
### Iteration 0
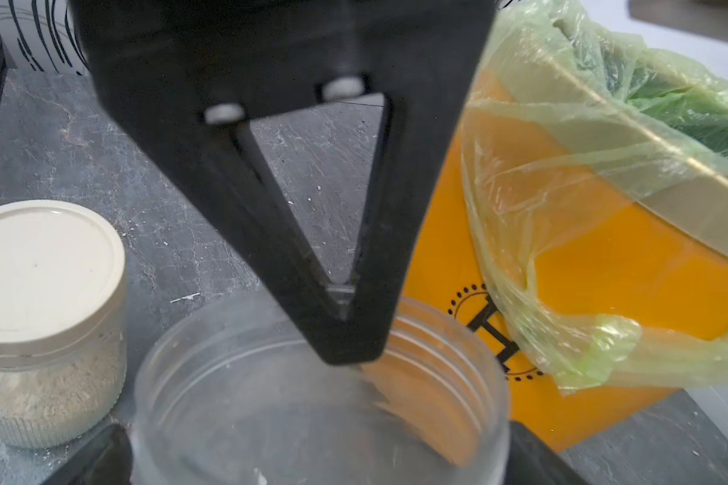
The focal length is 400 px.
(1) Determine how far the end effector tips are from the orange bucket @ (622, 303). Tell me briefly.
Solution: My estimate: 17.7 centimeters.

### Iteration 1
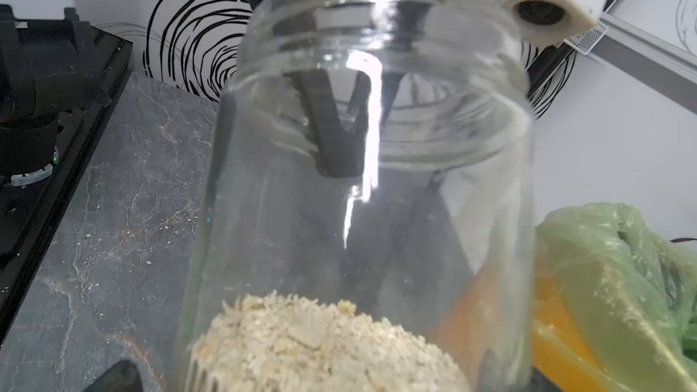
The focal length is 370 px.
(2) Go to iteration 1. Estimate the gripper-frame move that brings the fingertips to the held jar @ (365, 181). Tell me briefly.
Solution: 0.7 centimeters right, 5.7 centimeters up and 0.6 centimeters back in the hand's frame.
